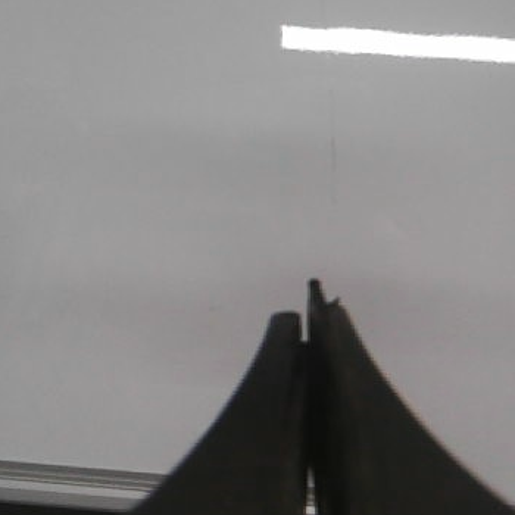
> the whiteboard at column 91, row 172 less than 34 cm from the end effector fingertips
yes
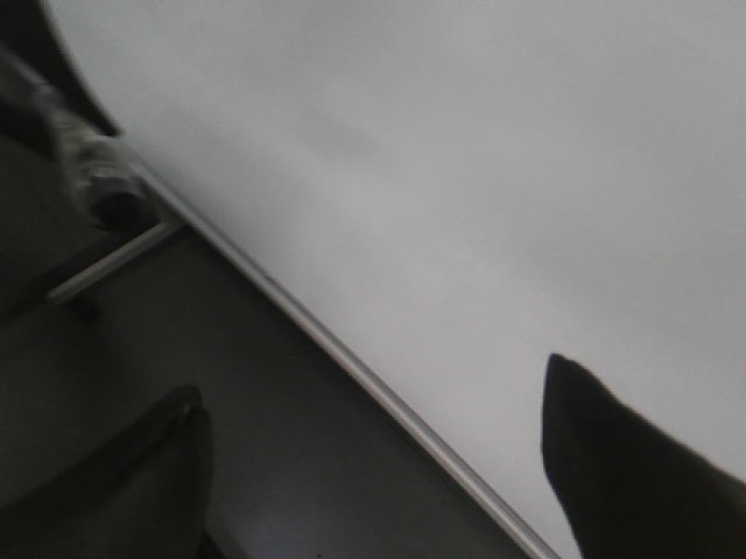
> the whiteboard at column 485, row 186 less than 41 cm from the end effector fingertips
yes
